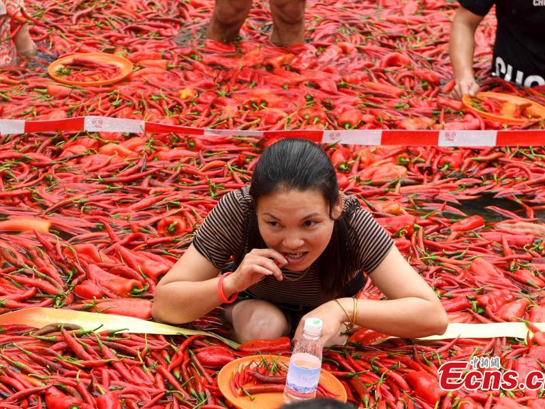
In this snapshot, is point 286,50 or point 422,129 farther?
point 286,50

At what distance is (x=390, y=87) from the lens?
574 cm

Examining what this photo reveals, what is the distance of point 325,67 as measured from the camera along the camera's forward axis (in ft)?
19.6

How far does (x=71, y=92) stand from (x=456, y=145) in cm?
269

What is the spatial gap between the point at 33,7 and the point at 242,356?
504 centimetres

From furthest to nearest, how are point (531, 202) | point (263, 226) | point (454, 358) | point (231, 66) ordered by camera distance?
point (231, 66)
point (531, 202)
point (454, 358)
point (263, 226)

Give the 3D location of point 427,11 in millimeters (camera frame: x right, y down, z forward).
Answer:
(1544, -1917, 7477)

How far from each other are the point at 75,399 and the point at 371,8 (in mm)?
5876

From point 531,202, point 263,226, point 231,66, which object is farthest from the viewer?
point 231,66

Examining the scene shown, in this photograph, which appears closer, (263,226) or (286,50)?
(263,226)

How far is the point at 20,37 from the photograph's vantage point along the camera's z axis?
19.1 feet

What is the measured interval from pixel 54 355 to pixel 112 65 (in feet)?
11.3

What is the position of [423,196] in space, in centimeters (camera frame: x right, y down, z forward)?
(88, -5, 436)

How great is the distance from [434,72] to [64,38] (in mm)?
3053

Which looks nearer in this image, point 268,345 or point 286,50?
point 268,345

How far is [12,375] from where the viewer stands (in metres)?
2.59

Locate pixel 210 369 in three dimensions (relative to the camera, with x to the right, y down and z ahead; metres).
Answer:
(-0.23, 0.62, 2.82)

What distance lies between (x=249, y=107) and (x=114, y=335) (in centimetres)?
270

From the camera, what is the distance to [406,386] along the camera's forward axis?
2.75m

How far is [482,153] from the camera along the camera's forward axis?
489 centimetres

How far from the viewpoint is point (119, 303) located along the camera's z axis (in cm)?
312

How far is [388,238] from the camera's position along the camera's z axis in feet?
8.76

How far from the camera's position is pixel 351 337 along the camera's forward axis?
3000 millimetres
